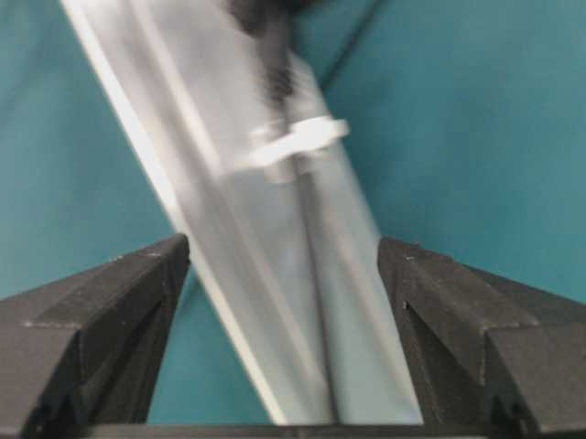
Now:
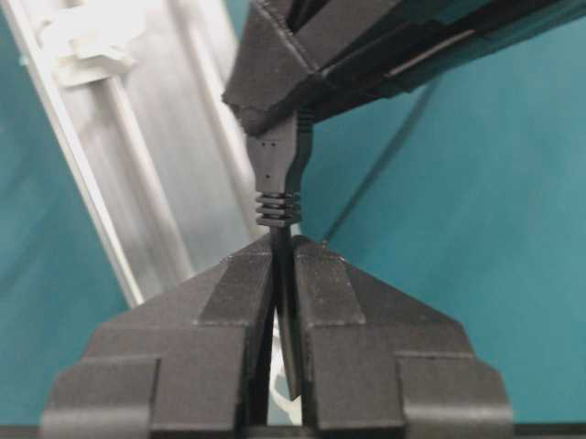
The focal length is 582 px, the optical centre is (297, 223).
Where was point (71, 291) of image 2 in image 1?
[52, 129]
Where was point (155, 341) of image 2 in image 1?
moved
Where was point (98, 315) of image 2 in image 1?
[79, 152]
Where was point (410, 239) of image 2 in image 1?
[409, 76]
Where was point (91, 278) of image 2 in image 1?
[69, 116]
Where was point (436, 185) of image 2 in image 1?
[433, 17]
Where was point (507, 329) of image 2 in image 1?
[537, 175]
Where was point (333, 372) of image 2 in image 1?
on the gripper
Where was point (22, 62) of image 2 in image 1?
out of view
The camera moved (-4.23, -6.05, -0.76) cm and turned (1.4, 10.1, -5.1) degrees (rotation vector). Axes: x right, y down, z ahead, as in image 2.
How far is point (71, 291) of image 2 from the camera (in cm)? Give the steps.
In image 1: (52, 129)
Lens distortion: small
Without the rotation = (52, 129) rotated by (-1.4, -10.1, 5.1) degrees = (-68, 107)
Disparity in y = 107 − 291 = -184 px
Pixels from centre = 107 − 223 = -116 px
Depth = (focal length × move down − pixels from centre × move ahead) / disparity = (582 × (-6.05) − (-116) × (-0.76)) / (-184) = (-3521.1 − 88.16) / (-184) = -3609.26 / (-184) = 19.6 cm
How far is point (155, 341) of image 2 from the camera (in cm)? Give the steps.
In image 1: it moved, so can't triangulate
Depth ≈ 7.7 cm
